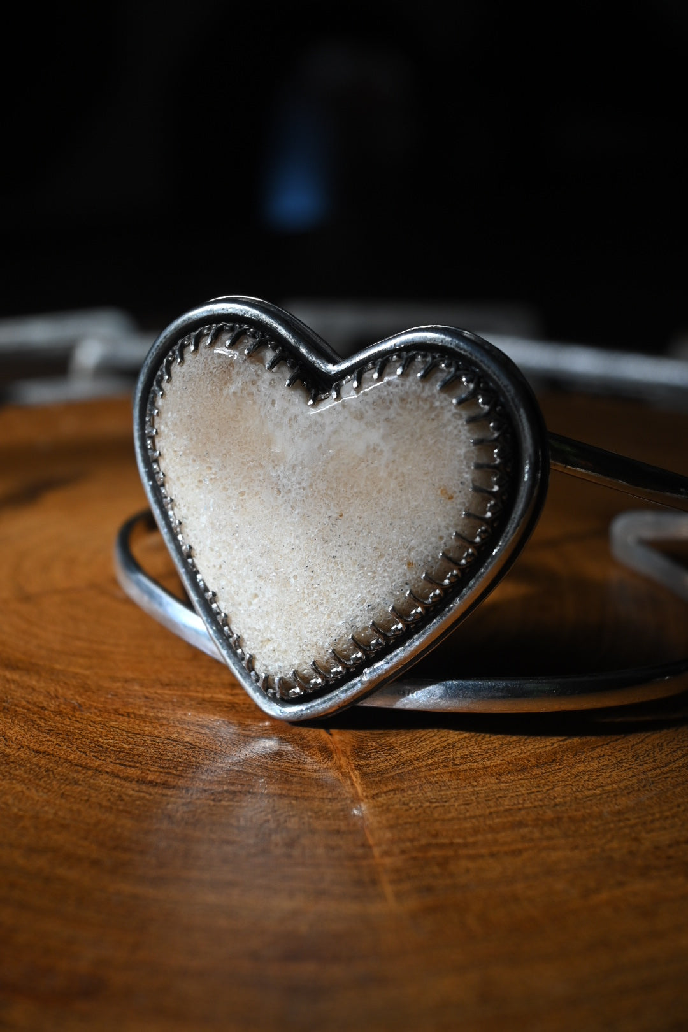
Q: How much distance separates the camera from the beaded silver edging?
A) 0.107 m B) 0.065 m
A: A)
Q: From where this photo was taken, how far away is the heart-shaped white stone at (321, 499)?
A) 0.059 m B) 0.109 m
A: B)
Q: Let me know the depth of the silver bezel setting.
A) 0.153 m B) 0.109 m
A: B)
